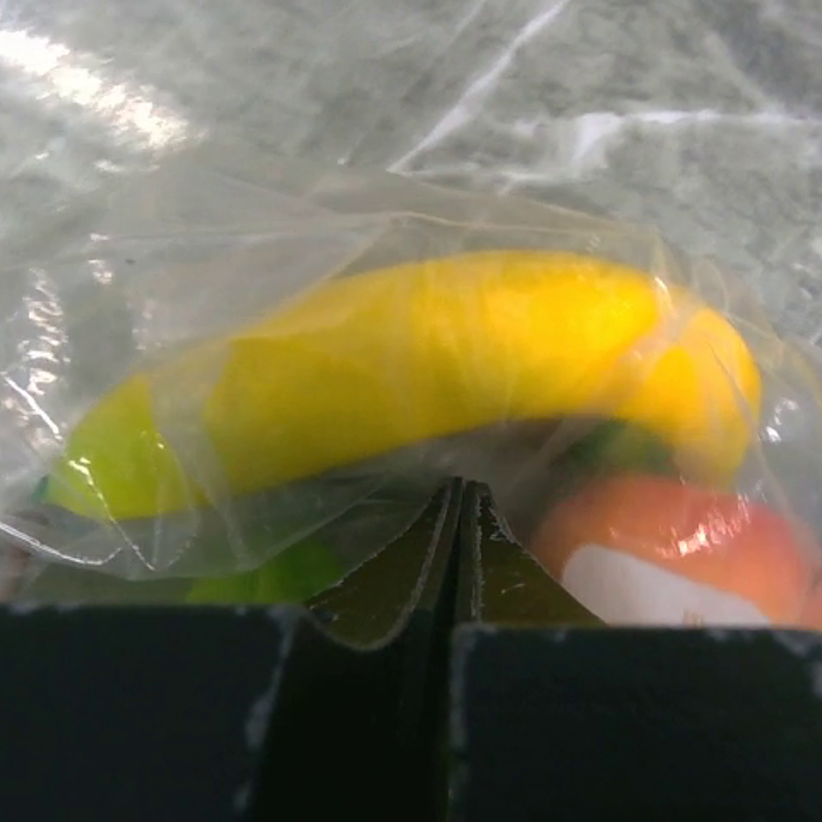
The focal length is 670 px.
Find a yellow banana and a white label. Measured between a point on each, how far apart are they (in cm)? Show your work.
Yellow banana: at (382, 360), depth ≈ 13.5 cm
White label: at (625, 589), depth ≈ 13.1 cm
Gap in the image plane ≈ 6.6 cm
Depth gap = 13.5 − 13.1 = 0.4 cm
Distance = √(gap in the image plane² + depth gap²) = √(6.6² + 0.4²) = 6.6 cm
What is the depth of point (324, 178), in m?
0.13
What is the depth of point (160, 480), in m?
0.13
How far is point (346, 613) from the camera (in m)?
0.08
